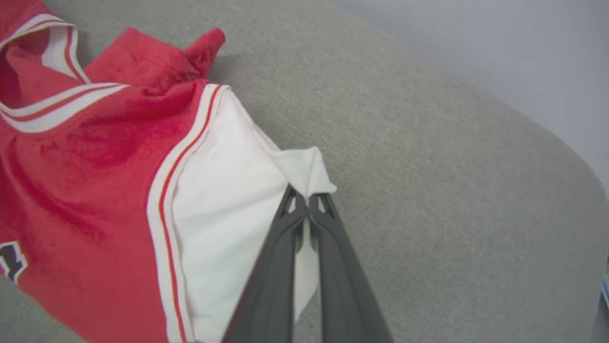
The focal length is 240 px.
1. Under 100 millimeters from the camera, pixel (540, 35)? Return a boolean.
false
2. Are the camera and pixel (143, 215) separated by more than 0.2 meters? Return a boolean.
false
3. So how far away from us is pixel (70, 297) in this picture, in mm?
Maybe 140 millimeters.
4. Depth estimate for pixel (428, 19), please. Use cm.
Somewhere near 36 centimeters.
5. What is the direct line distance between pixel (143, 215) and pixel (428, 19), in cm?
Around 46 centimeters, point to point.
